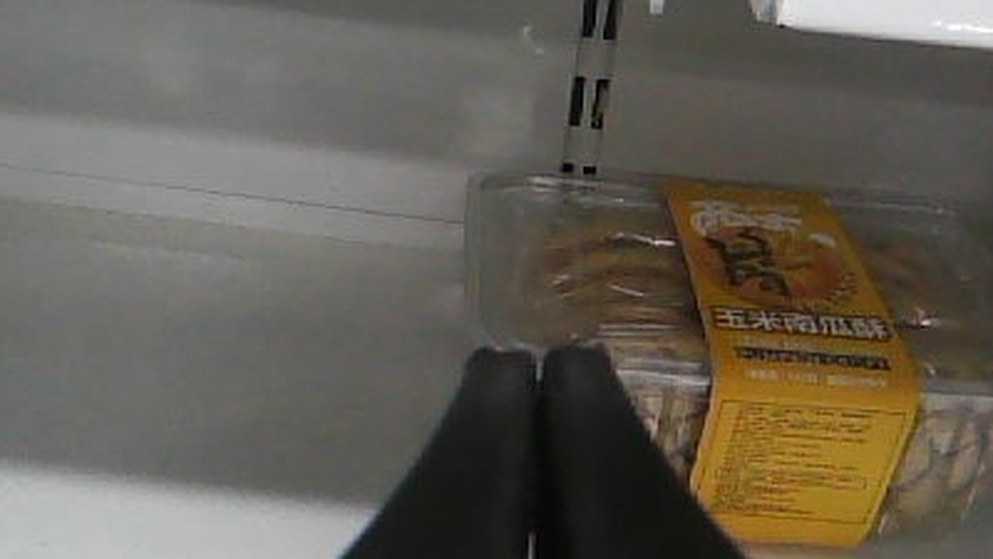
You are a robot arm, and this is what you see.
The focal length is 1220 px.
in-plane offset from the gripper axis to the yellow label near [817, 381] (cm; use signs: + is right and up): (9.8, -16.2)
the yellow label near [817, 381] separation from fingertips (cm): 32.3
